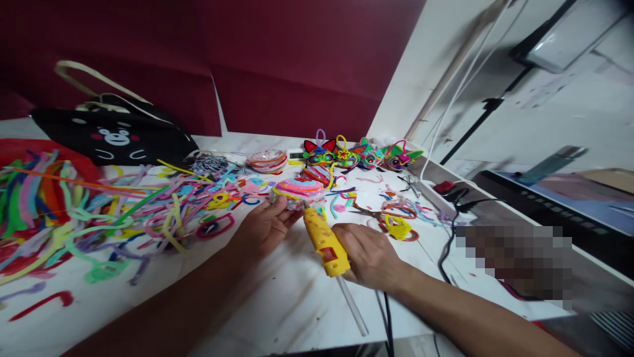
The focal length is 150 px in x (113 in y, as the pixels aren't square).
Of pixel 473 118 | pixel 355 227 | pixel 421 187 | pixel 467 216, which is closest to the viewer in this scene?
pixel 355 227

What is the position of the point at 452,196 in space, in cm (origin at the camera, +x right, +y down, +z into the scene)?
(34.8, 5.7, 41.5)

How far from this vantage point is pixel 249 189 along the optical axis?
37.9cm

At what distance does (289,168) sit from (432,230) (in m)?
0.46

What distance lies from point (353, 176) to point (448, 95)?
47.0 cm

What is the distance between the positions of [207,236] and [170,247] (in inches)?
1.85

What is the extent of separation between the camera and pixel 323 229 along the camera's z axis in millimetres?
193

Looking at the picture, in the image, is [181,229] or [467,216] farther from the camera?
[467,216]

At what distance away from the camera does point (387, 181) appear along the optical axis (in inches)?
20.21

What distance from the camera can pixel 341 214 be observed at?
0.36m

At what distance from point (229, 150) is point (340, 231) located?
565 millimetres

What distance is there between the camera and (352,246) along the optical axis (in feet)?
0.61

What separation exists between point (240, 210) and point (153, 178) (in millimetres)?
263

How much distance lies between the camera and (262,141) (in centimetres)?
53.7

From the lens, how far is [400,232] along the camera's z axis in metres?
0.31

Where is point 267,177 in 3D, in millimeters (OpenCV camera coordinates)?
(-167, -11, 464)

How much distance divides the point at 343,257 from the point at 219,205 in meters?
0.29

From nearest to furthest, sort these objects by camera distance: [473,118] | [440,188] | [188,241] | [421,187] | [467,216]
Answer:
[188,241], [467,216], [440,188], [421,187], [473,118]

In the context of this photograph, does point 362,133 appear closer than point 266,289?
No

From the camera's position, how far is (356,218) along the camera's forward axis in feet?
1.18

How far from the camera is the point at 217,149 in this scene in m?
0.56

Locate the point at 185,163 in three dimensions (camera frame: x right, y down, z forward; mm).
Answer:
(-407, -67, 457)

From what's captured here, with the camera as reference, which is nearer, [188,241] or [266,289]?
[266,289]
